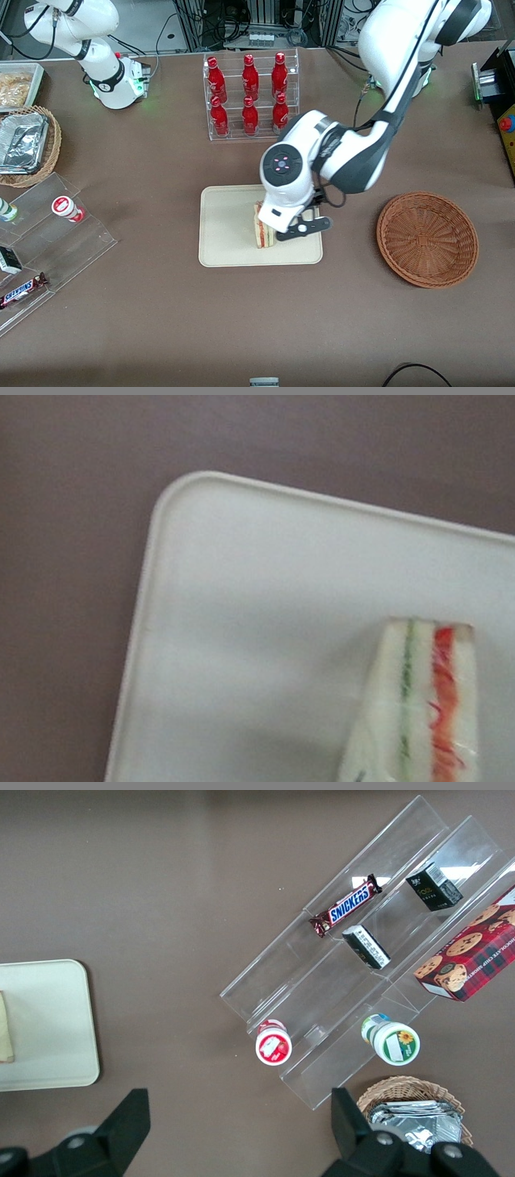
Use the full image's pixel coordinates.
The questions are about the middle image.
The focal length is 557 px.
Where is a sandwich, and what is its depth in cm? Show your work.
Location: (416, 749)
Opposite edges: (347, 746), (479, 764)
Size in pixels = sqrt((479 - 347)**2 + (764 - 746)**2) = 133 px
Actual size ~ 6.9 cm
Distance from the camera = focal length * actual size / size in pixels = 557 * 6.9 / 133 = 28.9 cm
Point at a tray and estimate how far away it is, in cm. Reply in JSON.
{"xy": [246, 653], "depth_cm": 34.8}
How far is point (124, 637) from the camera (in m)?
0.362
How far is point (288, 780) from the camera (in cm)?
36.3
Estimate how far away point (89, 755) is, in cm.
38.8
